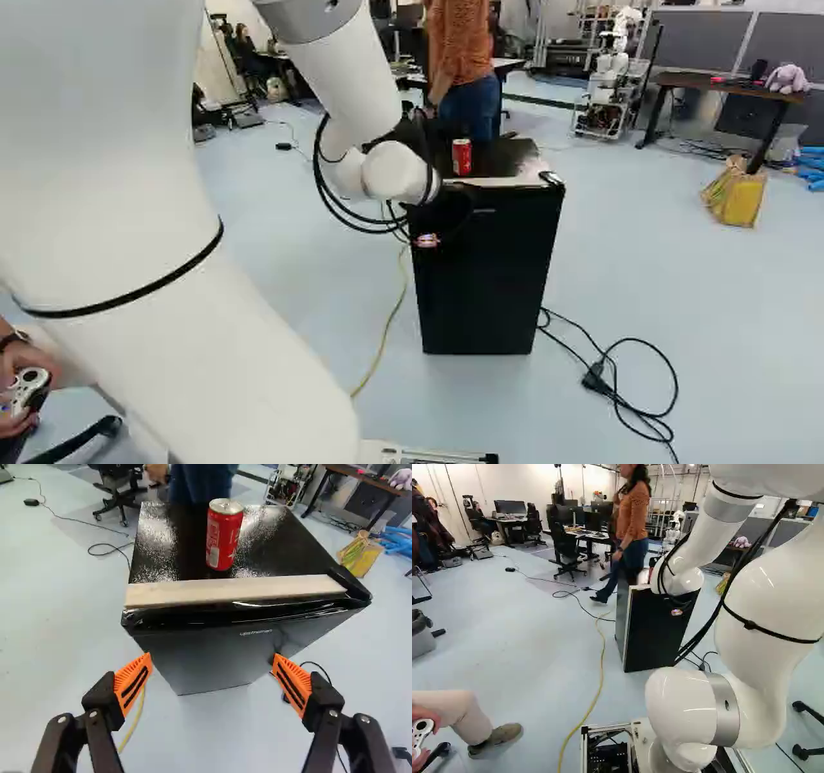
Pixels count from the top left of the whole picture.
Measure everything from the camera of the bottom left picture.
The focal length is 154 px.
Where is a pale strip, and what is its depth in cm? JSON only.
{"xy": [231, 591], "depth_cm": 28.5}
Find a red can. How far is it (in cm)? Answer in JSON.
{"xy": [224, 533], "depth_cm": 24.9}
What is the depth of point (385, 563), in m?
1.96
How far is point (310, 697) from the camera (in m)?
0.12
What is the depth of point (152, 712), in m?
0.84
